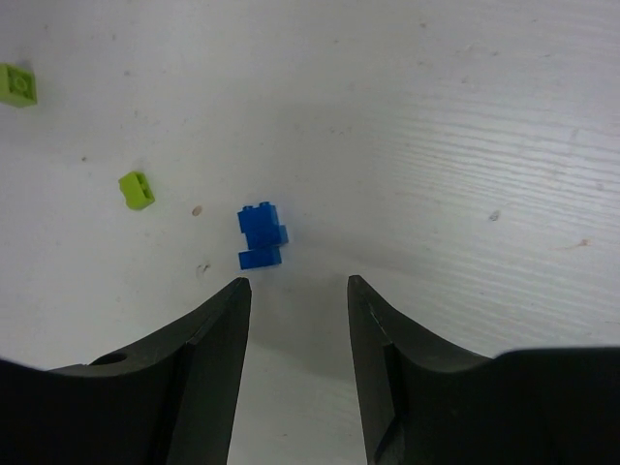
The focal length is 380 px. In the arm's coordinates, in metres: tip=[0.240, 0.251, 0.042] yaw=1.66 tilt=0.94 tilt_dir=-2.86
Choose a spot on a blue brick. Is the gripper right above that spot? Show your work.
Blue brick: at (262, 257)
Where the gripper would land: (311, 281)
Error right in the picture ≈ -0.018 m
Error up in the picture ≈ 0.011 m
Picture right, in the arm's axes = (cos(yaw), sin(yaw)) = (cos(1.66), sin(1.66)) = (-0.089, 0.996)
Picture up, in the arm's axes = (-sin(yaw), cos(yaw)) = (-0.996, -0.089)
Move = error right × picture right + error up × picture up = -0.018 × (-0.089, 0.996) + 0.011 × (-0.996, -0.089) = (-0.009, -0.019) m
Goal = tip + move = (0.240, 0.251) + (-0.009, -0.019) = (0.231, 0.232) m
Distance to move = √((-0.009)² + (-0.019)²) = 0.021 m
Lined up (within 0.02 m)? 0.021 ≥ 0.02, so no
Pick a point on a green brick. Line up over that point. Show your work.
Green brick: at (17, 87)
Where the gripper would land: (311, 281)
Error right in the picture ≈ -0.148 m
Error up in the picture ≈ 0.098 m
Picture right, in the arm's axes = (cos(yaw), sin(yaw)) = (cos(1.66), sin(1.66)) = (-0.089, 0.996)
Picture up, in the arm's axes = (-sin(yaw), cos(yaw)) = (-0.996, -0.089)
Move = error right × picture right + error up × picture up = -0.148 × (-0.089, 0.996) + 0.098 × (-0.996, -0.089) = (-0.084, -0.156) m
Goal = tip + move = (0.240, 0.251) + (-0.084, -0.156) = (0.156, 0.095) m
Distance to move = √((-0.084)² + (-0.156)²) = 0.177 m
Lined up to begin with (within 0.02 m)? 0.177 ≥ 0.02, so no
